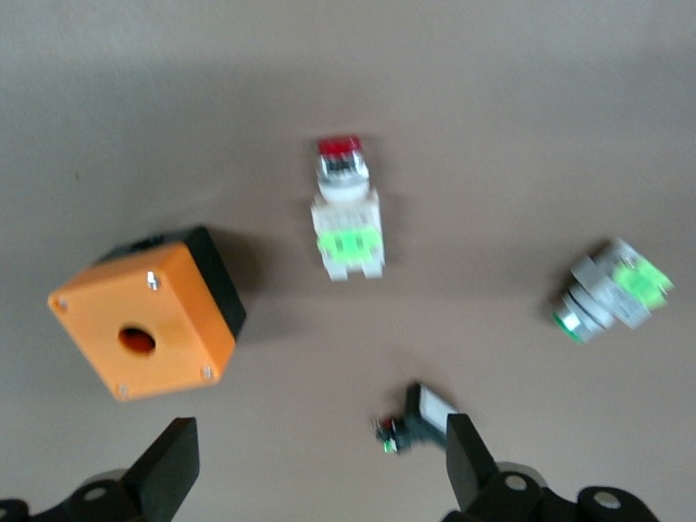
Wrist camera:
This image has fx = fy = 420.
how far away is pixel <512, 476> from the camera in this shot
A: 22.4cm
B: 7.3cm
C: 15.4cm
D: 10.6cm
D
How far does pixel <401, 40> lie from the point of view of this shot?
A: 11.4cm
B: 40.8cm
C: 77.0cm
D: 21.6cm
D
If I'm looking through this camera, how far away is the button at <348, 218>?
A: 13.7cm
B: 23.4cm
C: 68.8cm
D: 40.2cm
B
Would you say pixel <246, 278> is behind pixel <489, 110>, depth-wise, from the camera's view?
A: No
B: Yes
B
